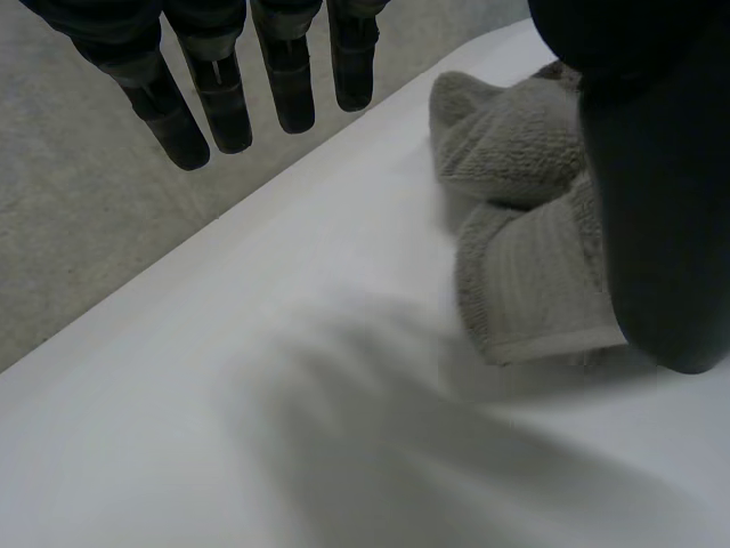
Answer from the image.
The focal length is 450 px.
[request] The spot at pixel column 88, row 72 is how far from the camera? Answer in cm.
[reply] 51.8 cm
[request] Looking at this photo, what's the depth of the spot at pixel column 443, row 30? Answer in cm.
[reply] 83.6 cm
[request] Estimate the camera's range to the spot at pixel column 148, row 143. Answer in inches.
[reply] 22.3 in
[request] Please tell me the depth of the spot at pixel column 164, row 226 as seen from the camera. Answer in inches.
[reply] 23.4 in
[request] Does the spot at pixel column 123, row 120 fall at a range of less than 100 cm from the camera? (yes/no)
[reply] yes
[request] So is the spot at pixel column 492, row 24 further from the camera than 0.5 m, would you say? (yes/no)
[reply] yes
